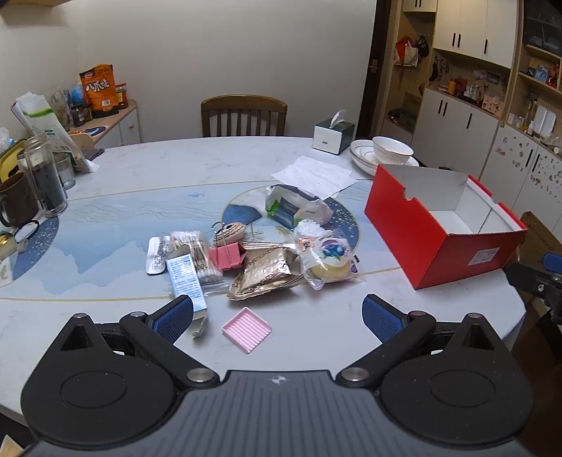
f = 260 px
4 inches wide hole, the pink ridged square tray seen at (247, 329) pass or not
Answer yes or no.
Yes.
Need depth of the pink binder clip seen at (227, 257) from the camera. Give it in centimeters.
34.6
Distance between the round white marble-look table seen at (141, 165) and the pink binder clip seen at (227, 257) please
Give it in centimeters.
44.7
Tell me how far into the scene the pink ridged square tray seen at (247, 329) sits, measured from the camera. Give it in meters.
0.292
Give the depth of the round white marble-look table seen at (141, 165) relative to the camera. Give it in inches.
24.0
